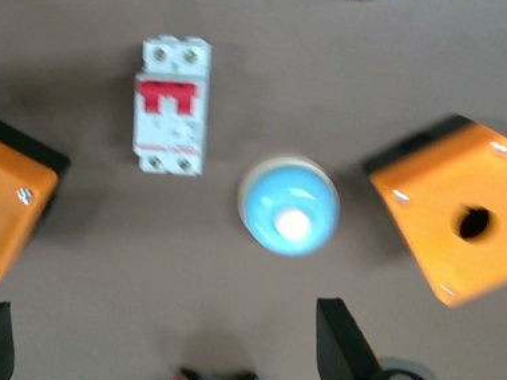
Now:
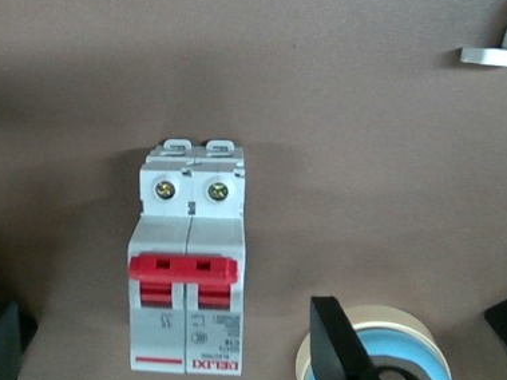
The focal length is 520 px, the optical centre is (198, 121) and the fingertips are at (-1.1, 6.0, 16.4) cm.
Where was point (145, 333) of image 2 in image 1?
[144, 130]
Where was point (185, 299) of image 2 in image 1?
[168, 109]
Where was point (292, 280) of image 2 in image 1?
[237, 135]
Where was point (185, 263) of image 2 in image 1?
[169, 85]
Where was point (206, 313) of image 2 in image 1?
[180, 119]
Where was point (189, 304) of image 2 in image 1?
[171, 112]
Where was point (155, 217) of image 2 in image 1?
[153, 71]
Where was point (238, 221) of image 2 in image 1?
[203, 76]
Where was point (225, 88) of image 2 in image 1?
[200, 5]
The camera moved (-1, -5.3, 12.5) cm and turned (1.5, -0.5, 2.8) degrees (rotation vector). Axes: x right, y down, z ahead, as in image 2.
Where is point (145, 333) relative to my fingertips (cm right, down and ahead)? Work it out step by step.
Match in image 1: (144, 130)
Lens distortion: small
Without the rotation = (144, 130) rotated by (-1.5, 0.5, -2.8) degrees = (149, 146)
Shift in y = 146 − 333 = -187 px
Pixels from centre = 146 − 121 = 25 px
Depth = (focal length × move down − pixels from centre × move ahead) ÷ shift = (520 × (-5.3) − 25 × 12.5) ÷ (-187) = (-2756 − 312.5) ÷ (-187) = -3068.5 ÷ (-187) = 16.4 cm
Right of the camera = (x − centre x) × depth ÷ focal length = (145 − 198) × 16.4 ÷ 520 = -1.7 cm
Down from the camera = (y − centre y) × depth ÷ focal length = (333 − 121) × 16.4 ÷ 520 = 6.7 cm
From the fingertips = (right, down, depth) − fingertips = (-1.7, 6.7, 16.4) − (-1.1, 6.0, 16.4) = (-0.6, 0.7, 0.0) cm
Would closing now pinch that exact spot? yes
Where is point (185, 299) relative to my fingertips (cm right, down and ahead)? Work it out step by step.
Match in image 1: (168, 109)
Lens distortion: small
Without the rotation = (168, 109) rotated by (-1.5, 0.5, -2.8) degrees = (172, 124)
Shift in y = 124 − 299 = -175 px
Pixels from centre = 124 − 121 = 3 px
Depth = (focal length × move down − pixels from centre × move ahead) ÷ shift = (520 × (-5.3) − 3 × 12.5) ÷ (-175) = (-2756 − 37.5) ÷ (-175) = -2793.5 ÷ (-175) = 16.0 cm
Right of the camera = (x − centre x) × depth ÷ focal length = (185 − 198) × 16.0 ÷ 520 = -0.4 cm
Down from the camera = (y − centre y) × depth ÷ focal length = (299 − 121) × 16.0 ÷ 520 = 5.5 cm
From the fingertips = (right, down, depth) − fingertips = (-0.4, 5.5, 16.0) − (-1.1, 6.0, 16.4) = (0.7, -0.5, -0.4) cm
Would closing now pinch that exact spot? yes
